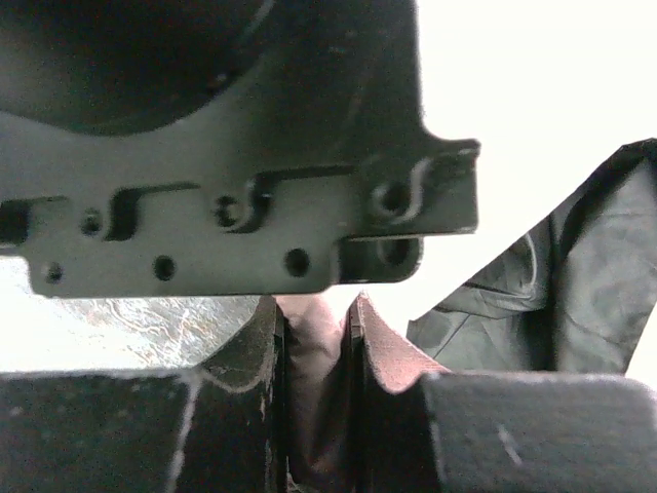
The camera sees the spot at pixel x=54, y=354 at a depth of 0.12 meters.
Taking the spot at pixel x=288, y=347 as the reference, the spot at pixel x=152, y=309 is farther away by 0.04 meters.
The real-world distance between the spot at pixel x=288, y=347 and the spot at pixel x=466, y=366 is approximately 0.13 meters.
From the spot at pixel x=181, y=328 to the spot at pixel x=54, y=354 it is 0.04 meters.
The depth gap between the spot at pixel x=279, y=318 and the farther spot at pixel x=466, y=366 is 0.08 meters.
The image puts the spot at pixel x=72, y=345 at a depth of 0.12 meters.
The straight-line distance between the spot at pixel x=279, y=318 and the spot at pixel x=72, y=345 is 0.07 meters.
